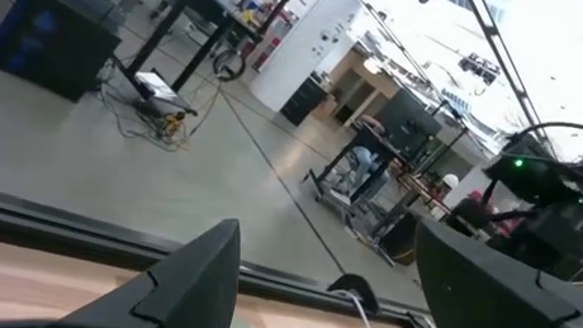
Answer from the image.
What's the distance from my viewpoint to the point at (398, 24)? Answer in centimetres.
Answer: About 492.3 centimetres from the camera.
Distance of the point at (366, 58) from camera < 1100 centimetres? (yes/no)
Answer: yes
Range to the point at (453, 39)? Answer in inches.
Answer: Its depth is about 189.3 inches.
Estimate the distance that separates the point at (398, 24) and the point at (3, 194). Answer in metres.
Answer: Approximately 4.499 metres.
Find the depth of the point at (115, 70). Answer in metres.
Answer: Estimated at 3.347 metres.
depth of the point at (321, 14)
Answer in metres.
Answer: Approximately 5.010 metres.
